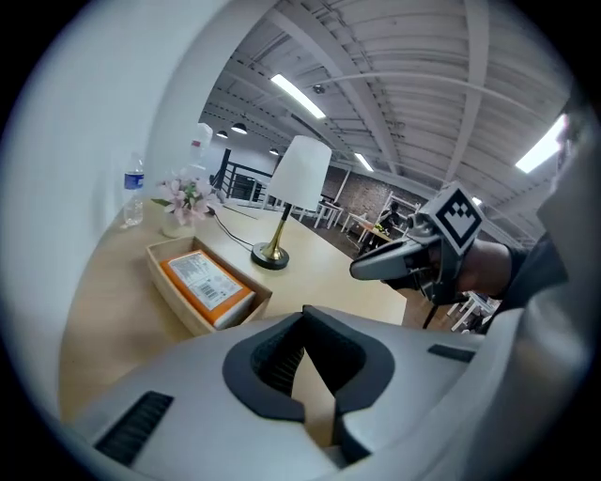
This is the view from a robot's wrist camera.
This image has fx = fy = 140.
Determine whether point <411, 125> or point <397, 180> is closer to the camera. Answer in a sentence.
Of point <411, 125> and point <397, 180>, the one in front from the camera's view is point <411, 125>.
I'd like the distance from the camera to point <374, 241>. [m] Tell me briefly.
The camera sees point <374, 241> at a depth of 3.48 meters.
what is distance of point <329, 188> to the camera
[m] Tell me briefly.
Point <329, 188> lies at roughly 5.98 meters from the camera.
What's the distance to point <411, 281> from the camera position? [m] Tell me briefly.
Judging by eye, point <411, 281> is 0.17 meters from the camera.
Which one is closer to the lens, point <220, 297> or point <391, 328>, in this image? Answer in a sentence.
Of point <220, 297> and point <391, 328>, the one in front from the camera's view is point <391, 328>.
